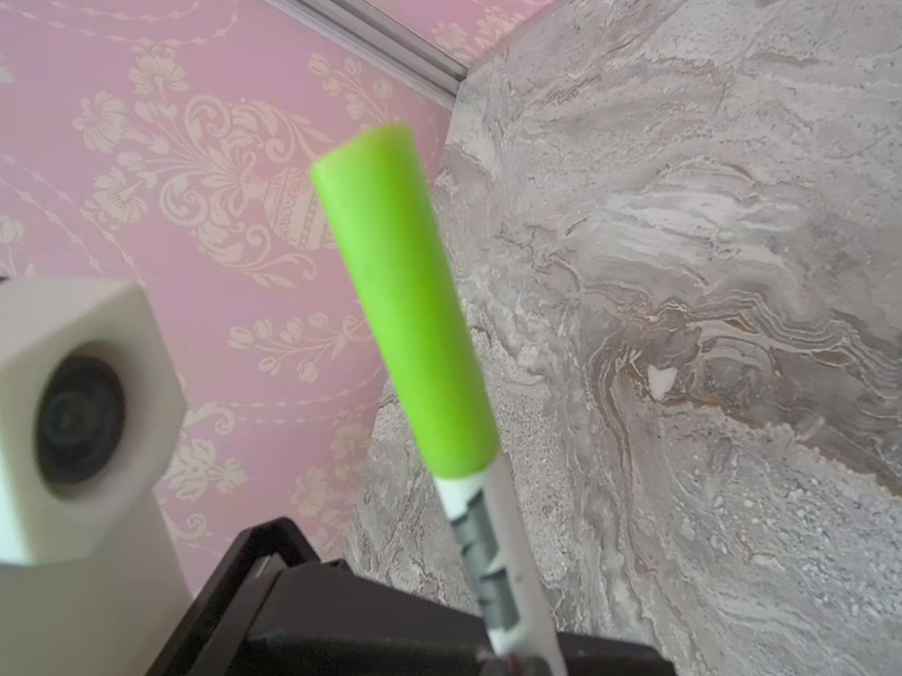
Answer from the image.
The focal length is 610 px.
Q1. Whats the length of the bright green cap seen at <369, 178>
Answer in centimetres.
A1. 4.0

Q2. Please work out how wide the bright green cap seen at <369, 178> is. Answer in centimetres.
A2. 1.1

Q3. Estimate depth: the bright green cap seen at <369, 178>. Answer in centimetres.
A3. 6.6

